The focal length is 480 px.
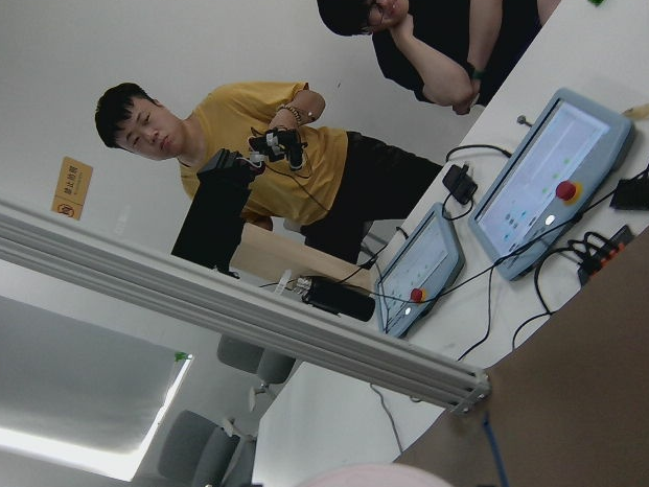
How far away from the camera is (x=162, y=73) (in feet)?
7.616

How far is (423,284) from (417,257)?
88mm

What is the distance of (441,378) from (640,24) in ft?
2.282

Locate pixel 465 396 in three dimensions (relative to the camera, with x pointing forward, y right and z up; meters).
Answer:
(0.608, 0.177, -0.193)

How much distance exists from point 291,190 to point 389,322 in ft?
2.299

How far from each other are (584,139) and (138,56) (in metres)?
2.125

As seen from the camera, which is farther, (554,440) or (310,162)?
(310,162)

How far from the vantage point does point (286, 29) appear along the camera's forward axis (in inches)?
86.64

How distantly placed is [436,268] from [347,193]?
710 millimetres

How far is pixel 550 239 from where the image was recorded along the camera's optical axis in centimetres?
71.2

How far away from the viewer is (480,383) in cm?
59.2

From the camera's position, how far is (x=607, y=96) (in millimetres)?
801

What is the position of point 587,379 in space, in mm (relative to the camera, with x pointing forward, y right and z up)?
(479, 262, -136)

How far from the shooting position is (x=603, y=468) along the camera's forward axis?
16.79 inches

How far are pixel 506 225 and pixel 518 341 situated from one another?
0.739ft

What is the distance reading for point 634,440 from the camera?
41.5 centimetres

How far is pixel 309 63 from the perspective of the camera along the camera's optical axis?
2279mm

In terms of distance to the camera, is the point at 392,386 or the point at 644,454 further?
the point at 392,386

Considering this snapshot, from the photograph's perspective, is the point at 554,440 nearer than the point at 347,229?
Yes

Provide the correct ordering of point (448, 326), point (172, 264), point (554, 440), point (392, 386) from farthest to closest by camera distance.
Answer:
point (448, 326), point (392, 386), point (172, 264), point (554, 440)

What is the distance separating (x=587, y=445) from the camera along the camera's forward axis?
0.448 meters

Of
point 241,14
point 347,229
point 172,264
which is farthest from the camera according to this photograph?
point 241,14

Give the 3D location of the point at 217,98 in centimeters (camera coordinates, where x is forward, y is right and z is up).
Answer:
(159.7, -35.2, 47.9)
